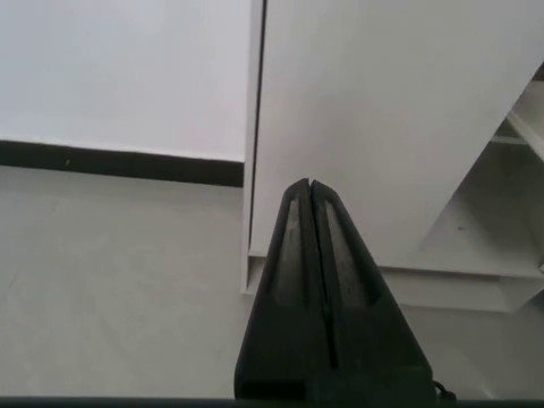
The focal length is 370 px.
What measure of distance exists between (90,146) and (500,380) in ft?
2.568

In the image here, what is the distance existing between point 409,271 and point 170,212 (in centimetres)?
43.5

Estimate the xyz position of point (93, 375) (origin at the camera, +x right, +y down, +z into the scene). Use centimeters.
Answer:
(-24.4, 23.4, 50.0)

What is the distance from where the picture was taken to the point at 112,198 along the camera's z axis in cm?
67.8

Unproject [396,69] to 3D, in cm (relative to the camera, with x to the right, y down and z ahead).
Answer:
(9.9, -10.8, 29.4)

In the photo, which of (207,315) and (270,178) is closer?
(270,178)

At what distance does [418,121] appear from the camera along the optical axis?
1.083 ft

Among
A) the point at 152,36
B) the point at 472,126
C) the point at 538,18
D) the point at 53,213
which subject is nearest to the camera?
the point at 538,18

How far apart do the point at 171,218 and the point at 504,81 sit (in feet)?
1.766

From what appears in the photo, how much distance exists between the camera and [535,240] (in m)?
0.537

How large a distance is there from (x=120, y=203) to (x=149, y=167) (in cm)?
8.4

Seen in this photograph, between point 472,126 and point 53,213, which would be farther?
point 53,213

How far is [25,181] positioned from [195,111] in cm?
35.5

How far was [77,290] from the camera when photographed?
0.570 m

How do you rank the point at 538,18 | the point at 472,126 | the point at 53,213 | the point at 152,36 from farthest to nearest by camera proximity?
the point at 53,213
the point at 152,36
the point at 472,126
the point at 538,18

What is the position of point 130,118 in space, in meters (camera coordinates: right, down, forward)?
(-0.239, -0.145, 0.627)

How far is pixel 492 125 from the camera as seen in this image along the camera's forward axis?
32.9cm

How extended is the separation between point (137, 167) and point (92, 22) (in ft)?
0.832

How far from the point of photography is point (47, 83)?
0.586 m

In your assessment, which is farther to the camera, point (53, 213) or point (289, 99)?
point (53, 213)

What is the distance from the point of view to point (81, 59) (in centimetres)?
55.7

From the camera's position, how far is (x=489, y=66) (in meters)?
0.289

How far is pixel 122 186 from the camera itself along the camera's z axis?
698mm
